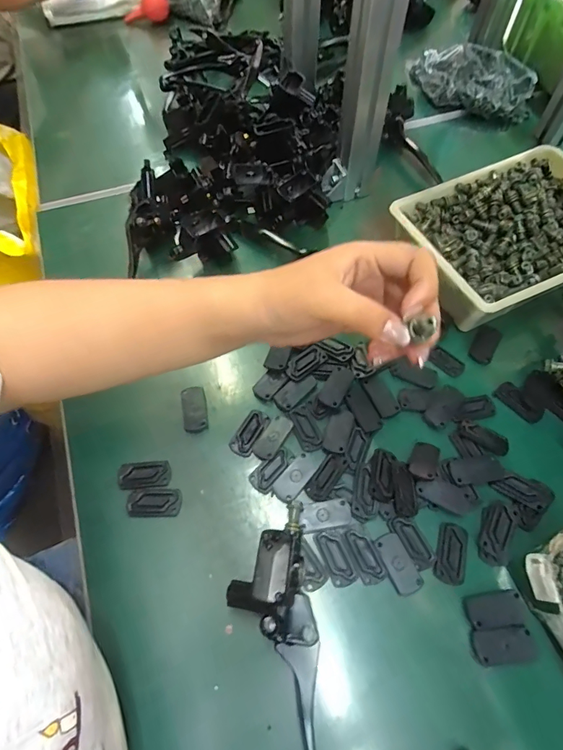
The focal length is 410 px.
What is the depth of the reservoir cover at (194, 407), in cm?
42.3
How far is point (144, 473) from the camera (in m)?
0.387
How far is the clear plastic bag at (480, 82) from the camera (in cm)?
66.0
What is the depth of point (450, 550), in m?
0.354
